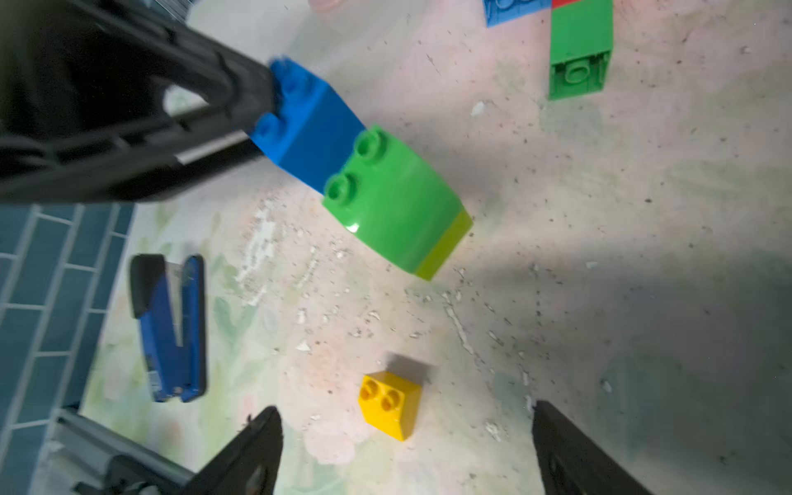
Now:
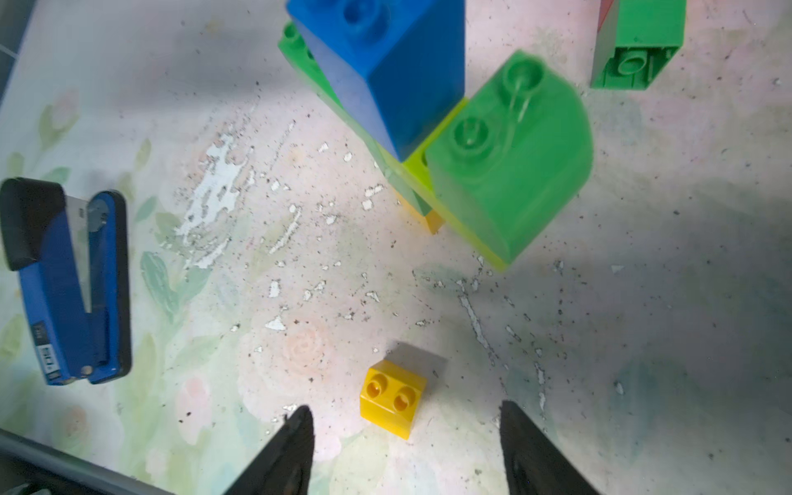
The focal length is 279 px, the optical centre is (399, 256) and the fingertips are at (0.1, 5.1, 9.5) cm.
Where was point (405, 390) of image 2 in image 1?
[391, 393]
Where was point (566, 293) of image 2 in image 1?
[543, 294]
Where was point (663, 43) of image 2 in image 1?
[594, 51]
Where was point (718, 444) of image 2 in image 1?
[728, 443]
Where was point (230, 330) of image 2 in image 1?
[271, 353]
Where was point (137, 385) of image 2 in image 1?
[211, 403]
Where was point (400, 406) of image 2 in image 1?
[386, 407]
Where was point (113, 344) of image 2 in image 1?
[195, 370]
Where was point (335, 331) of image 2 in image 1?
[346, 348]
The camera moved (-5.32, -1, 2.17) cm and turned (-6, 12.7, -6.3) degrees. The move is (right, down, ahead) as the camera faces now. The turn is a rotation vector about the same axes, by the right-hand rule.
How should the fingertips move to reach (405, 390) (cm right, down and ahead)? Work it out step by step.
Same point in image 1: (391, 393)
Lens distortion: small
With the camera's turn undone = (391, 393) rotated by (6, -12.7, 6.3) degrees = (316, 358)
Parallax in x = 316 - 405 = -89 px
Pixels from centre = 316 - 399 = -83 px
Depth = (focal length × move right - pixels from centre × move ahead) / parallax = (279 × (-5.32) - (-83) × 2.17) / (-89) = (-1484.28 - (-180.11)) / (-89) = -1304.17 / (-89) = 14.7 cm
Right of the camera ≈ 0.3 cm
Down from the camera ≈ 6.6 cm
Offset = (right, down, depth) - fingertips = (0.3, 6.6, 14.7) - (0.1, 5.1, 9.5) = (0.2, 1.5, 5.2) cm
Is that point where the fingertips would close? no
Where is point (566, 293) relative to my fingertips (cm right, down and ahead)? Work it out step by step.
Same point in image 1: (543, 294)
Lens distortion: small
With the camera's turn undone = (543, 294) rotated by (6, -12.7, 6.3) degrees = (468, 274)
Parallax in x = 468 - 566 = -98 px
Pixels from centre = 468 - 399 = 69 px
Depth = (focal length × move right - pixels from centre × move ahead) / parallax = (279 × (-5.32) - 69 × 2.17) / (-98) = (-1484.28 - 149.73) / (-98) = -1634.01 / (-98) = 16.7 cm
Right of the camera ≈ 10.0 cm
Down from the camera ≈ 2.0 cm
Offset = (right, down, depth) - fingertips = (10.0, 2.0, 16.7) - (0.1, 5.1, 9.5) = (9.9, -3.1, 7.2) cm
Is that point where the fingertips would close? no
